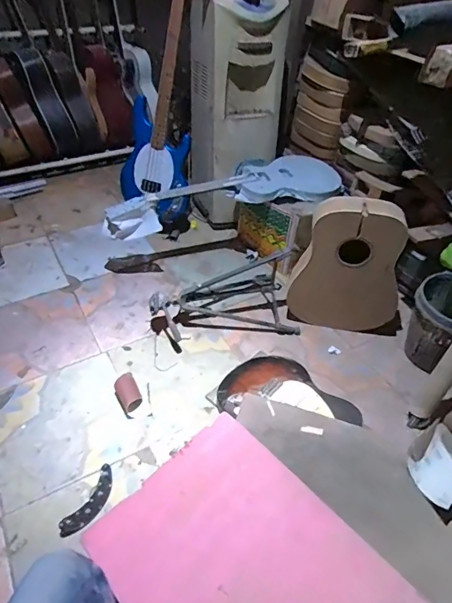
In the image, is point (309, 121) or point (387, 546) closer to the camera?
point (387, 546)

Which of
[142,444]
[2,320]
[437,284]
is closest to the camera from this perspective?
[142,444]

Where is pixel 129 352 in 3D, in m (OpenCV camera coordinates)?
(-0.338, 0.178, 1.456)

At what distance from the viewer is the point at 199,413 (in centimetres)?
130.0

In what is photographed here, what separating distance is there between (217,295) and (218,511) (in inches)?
38.20

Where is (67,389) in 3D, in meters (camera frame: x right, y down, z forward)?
(-0.518, 0.286, 1.360)

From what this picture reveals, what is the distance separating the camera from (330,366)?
1487 mm

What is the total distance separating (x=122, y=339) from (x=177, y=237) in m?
0.698

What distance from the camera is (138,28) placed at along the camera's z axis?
2.147 meters

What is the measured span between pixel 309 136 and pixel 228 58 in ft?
1.638

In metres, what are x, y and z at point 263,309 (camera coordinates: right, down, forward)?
(0.147, 0.029, 1.633)

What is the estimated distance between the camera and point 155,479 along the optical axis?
0.753 m

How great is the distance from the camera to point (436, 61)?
1.074 meters

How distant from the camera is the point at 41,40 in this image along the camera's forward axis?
2.047 meters

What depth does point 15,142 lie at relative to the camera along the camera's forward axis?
2250 mm

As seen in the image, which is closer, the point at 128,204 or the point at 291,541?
the point at 291,541

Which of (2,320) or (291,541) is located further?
(2,320)

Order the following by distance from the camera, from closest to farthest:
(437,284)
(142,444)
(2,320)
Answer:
(142,444) < (437,284) < (2,320)

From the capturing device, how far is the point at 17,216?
197.6 cm

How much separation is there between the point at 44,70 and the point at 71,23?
27.3cm

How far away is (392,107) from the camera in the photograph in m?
1.553

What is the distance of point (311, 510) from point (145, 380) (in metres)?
0.771

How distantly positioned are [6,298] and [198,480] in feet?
4.126
